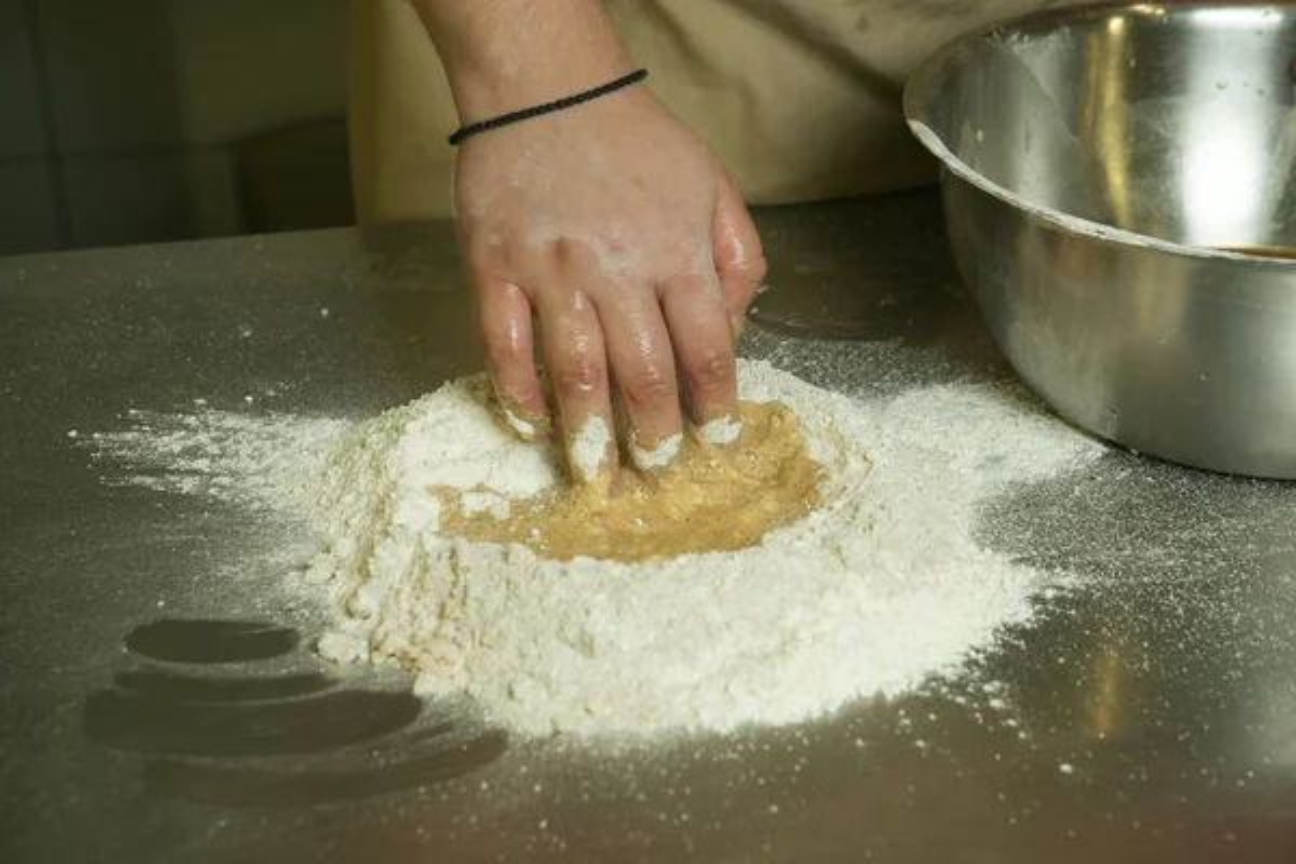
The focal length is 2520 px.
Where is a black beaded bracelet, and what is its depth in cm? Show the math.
Pixel: (547, 106)
Endpoints: (450, 139), (646, 74)
Span in the image = sqrt((646 - 450)^2 + (139 - 74)^2) = 206 px
Real span: about 7.0 cm
Depth = focal length * real span / span in the image = 2520 * 7.0 / 206 = 85.6 cm
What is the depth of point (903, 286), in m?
1.071
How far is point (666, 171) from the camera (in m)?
0.854
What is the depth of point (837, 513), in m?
0.847
